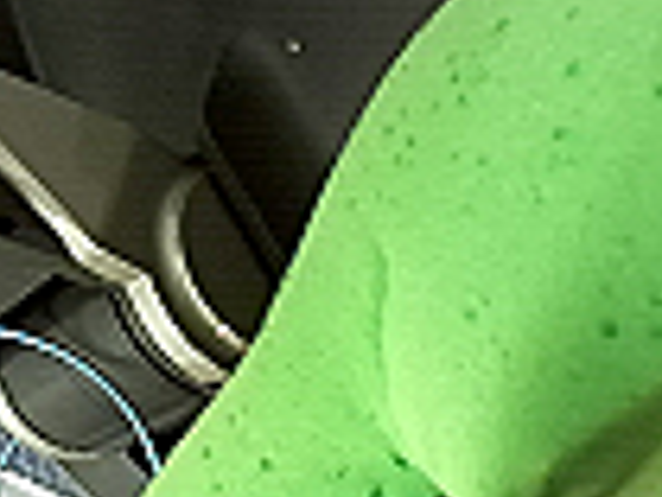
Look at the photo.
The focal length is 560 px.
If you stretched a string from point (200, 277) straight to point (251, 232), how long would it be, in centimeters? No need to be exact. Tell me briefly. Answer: The straight-line distance between point (200, 277) and point (251, 232) is 4 cm.
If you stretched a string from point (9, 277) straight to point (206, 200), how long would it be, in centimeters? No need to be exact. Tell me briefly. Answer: The straight-line distance between point (9, 277) and point (206, 200) is 9 cm.
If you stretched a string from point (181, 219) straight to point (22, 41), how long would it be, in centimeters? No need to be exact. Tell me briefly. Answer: The straight-line distance between point (181, 219) and point (22, 41) is 28 cm.
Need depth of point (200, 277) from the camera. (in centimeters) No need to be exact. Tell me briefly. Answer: Point (200, 277) has a depth from the camera of 25 cm.
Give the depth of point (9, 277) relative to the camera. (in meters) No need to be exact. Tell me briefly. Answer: From the lens, point (9, 277) is about 0.24 m away.
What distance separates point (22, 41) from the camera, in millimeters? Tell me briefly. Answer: The range from the camera to point (22, 41) is 437 mm.
